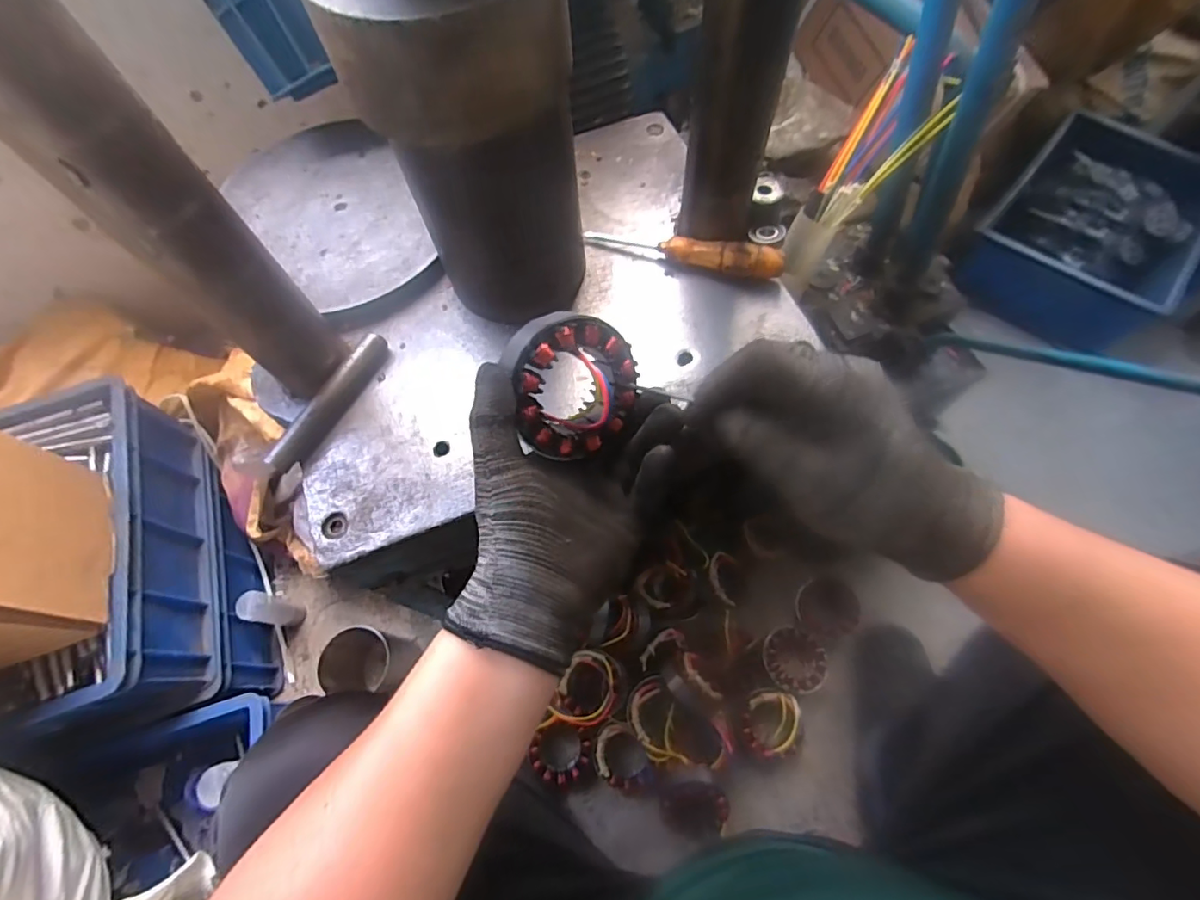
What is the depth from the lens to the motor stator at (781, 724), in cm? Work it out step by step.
Opposite edges: (771, 691), (771, 758)
True size across the view ≈ 9.1 cm
Size in the image = 758 - 691 = 67 px
Focal length ≈ 530 px
Depth = focal length * true size / size in the image = 530 * 9.1 / 67 = 72.0 cm
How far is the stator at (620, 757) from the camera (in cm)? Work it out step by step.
Opposite edges: (623, 722), (623, 791)
True size across the view ≈ 9.0 cm
Size in the image = 791 - 722 = 69 px
Depth = focal length * true size / size in the image = 530 * 9.0 / 69 = 69.1 cm
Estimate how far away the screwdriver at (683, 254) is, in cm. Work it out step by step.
Opposite edges: (584, 241), (785, 261)
True size across the view ≈ 19.1 cm
Size in the image = sqrt((785 - 584)^2 + (261 - 241)^2) = 202 px
Depth = focal length * true size / size in the image = 530 * 19.1 / 202 = 50.1 cm
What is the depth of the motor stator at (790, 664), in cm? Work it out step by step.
Opposite edges: (794, 626), (794, 694)
True size across the view ≈ 9.6 cm
Size in the image = 694 - 626 = 68 px
Depth = focal length * true size / size in the image = 530 * 9.6 / 68 = 74.8 cm
